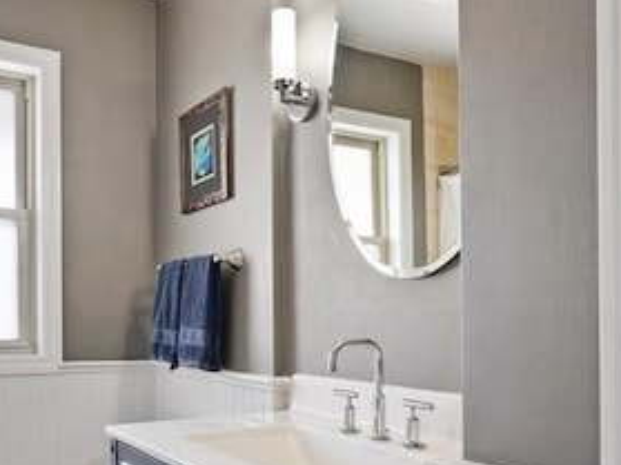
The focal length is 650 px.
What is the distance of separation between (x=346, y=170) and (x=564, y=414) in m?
1.14

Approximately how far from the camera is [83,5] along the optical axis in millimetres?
2809

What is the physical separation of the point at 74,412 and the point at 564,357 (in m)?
2.26

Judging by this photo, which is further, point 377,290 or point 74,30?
point 74,30

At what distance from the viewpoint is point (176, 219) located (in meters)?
2.66

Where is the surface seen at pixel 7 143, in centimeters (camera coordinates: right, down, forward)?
(-126, -36, 267)

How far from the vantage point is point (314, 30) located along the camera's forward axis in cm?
201

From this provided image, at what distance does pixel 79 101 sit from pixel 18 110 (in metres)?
0.25

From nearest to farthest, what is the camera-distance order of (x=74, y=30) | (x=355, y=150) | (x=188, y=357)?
(x=355, y=150) → (x=188, y=357) → (x=74, y=30)

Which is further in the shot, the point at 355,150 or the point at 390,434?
the point at 355,150

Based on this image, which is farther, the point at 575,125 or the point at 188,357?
the point at 188,357

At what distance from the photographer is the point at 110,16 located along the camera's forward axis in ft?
9.41

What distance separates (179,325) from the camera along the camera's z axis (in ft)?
7.54

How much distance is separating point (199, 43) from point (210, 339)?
3.81ft

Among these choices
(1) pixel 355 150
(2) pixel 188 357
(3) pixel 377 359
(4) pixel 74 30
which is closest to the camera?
(3) pixel 377 359

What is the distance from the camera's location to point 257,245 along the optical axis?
2.10 metres

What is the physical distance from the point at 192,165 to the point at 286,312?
0.81 m

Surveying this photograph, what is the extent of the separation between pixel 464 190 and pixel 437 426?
72 centimetres

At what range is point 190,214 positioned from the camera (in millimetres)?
2539

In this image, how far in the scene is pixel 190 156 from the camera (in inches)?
99.6

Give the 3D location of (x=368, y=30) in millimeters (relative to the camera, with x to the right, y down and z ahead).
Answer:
(141, -514, 1809)

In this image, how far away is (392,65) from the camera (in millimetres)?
1728

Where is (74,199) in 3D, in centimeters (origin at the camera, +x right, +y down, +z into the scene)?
(-99, -13, 267)
